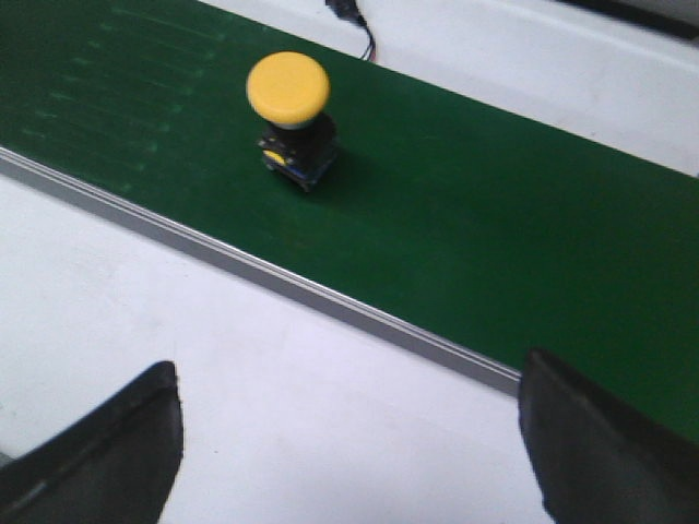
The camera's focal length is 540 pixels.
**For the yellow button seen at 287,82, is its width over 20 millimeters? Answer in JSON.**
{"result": true}

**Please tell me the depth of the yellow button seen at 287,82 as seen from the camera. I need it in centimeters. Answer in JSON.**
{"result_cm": 24.0}

